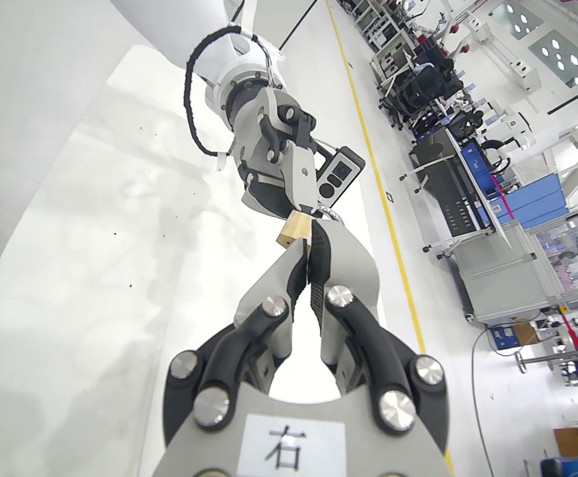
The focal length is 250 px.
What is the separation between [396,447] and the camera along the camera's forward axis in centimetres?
5.6

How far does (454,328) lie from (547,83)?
23.099 ft

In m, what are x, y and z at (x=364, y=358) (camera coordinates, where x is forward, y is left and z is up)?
(0.073, -0.023, -0.035)

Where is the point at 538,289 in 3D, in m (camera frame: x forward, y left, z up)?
(1.995, -2.147, -0.439)

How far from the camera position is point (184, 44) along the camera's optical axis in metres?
0.256

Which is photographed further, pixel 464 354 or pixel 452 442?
pixel 464 354

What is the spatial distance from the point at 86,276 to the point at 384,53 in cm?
594.4

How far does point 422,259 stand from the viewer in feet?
7.618

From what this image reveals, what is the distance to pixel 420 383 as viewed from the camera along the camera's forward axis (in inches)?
2.66

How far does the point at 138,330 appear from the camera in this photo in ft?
0.872

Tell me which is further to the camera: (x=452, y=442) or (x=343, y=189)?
(x=452, y=442)

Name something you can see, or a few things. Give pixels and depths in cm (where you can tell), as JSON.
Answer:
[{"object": "brass lock", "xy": [294, 231]}, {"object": "tabletop", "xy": [112, 181], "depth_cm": 31.8}]

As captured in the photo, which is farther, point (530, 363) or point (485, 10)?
point (485, 10)

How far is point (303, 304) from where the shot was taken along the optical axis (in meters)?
0.407

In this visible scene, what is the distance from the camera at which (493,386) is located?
2.111 metres

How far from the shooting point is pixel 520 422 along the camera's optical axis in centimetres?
215.4

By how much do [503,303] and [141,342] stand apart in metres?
2.917

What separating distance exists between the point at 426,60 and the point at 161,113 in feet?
14.918
